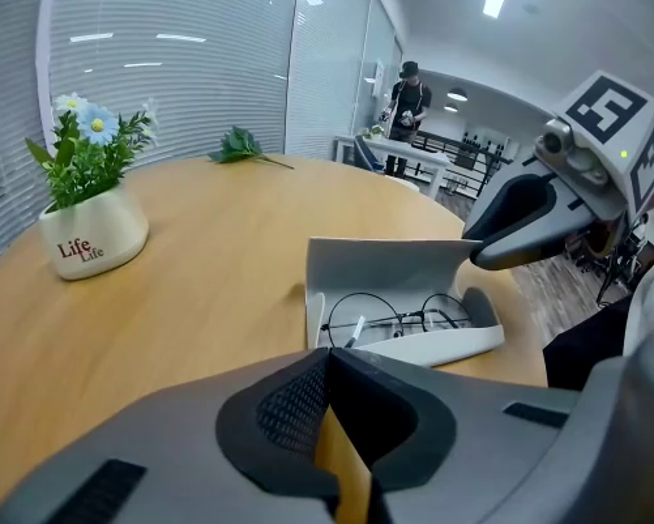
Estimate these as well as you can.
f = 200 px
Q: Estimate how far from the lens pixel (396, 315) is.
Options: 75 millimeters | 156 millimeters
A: 156 millimeters
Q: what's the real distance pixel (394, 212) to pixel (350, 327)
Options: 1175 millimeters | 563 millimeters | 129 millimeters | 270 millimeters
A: 270 millimeters
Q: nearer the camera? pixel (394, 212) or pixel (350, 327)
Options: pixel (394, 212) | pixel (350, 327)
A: pixel (350, 327)
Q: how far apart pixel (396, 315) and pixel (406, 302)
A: 17 millimeters.
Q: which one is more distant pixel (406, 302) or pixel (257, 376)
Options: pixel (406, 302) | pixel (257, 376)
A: pixel (406, 302)
